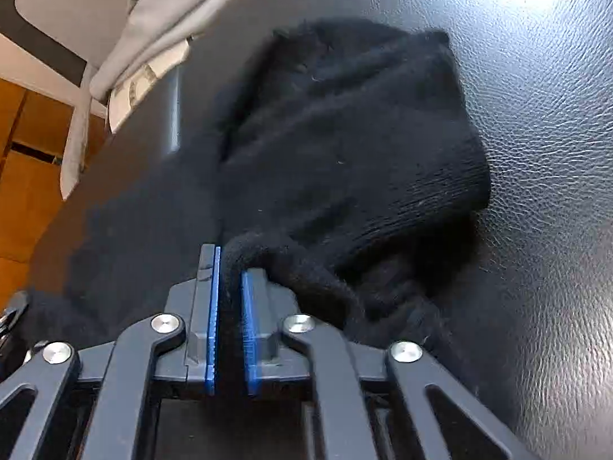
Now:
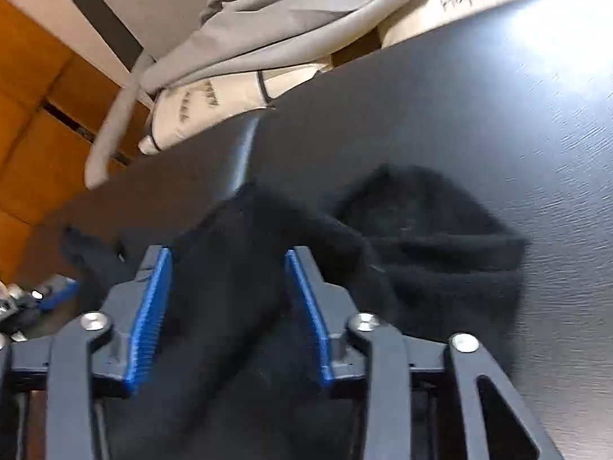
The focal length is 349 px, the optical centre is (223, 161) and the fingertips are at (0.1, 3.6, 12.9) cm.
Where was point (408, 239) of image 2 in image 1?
[318, 79]
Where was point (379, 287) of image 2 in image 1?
[296, 137]
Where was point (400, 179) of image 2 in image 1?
[294, 35]
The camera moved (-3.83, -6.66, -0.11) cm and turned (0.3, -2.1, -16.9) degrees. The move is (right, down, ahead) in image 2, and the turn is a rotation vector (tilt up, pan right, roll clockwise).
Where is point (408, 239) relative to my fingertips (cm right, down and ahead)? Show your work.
Match in image 1: (318, 79)
Lens distortion: too large to triangulate
Depth ~ 17.5 cm
Right of the camera ~ 10.5 cm
Down from the camera ~ 4.4 cm
From the fingertips = (right, down, depth) - fingertips = (10.5, 4.4, 17.5) - (0.1, 3.6, 12.9) = (10.4, 0.8, 4.6) cm
Is that point where the fingertips would close? no
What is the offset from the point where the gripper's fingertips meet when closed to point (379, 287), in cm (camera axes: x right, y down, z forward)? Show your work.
Match in image 1: (296, 137)
Lens distortion: too large to triangulate
Depth ~ 16.5 cm
Right of the camera ~ 8.4 cm
Down from the camera ~ 6.7 cm
From the fingertips = (right, down, depth) - fingertips = (8.4, 6.7, 16.5) - (0.1, 3.6, 12.9) = (8.3, 3.1, 3.6) cm
Is that point where the fingertips would close? no
